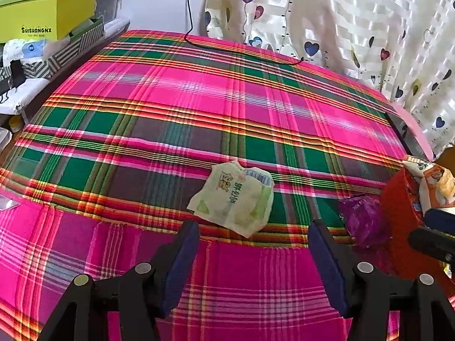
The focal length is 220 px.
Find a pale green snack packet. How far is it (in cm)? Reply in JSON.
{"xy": [233, 201], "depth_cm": 18.2}
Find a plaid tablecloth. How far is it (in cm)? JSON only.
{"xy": [180, 112], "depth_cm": 26.4}
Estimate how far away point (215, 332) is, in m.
0.128
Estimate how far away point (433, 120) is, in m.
0.704
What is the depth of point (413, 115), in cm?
74.8
